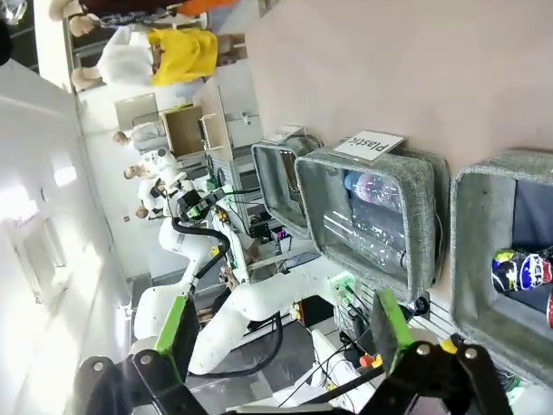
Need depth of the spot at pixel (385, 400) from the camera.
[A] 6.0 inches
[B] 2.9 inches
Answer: [B]
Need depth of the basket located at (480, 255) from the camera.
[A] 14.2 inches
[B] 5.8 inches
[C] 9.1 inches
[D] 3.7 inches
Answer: [A]
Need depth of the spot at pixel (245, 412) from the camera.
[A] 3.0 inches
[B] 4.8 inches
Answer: [A]
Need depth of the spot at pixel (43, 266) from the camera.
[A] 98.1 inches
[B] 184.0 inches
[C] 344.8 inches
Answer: [A]
